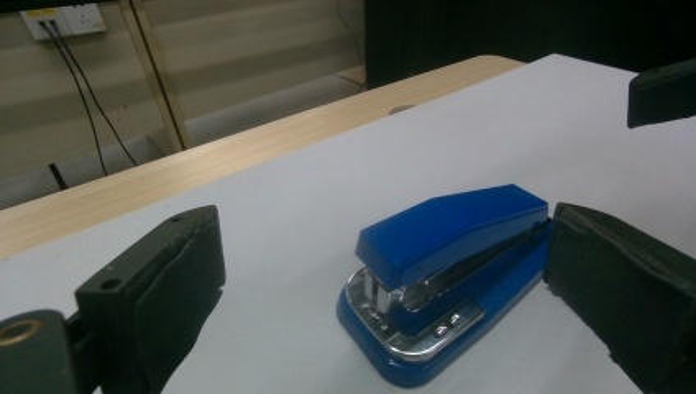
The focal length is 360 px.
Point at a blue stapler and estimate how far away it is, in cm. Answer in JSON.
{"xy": [453, 255], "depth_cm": 14.4}
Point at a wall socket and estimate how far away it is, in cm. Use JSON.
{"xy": [77, 20], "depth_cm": 97.5}
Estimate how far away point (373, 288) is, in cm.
14.7
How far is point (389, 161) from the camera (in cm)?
28.2
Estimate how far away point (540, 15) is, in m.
0.827
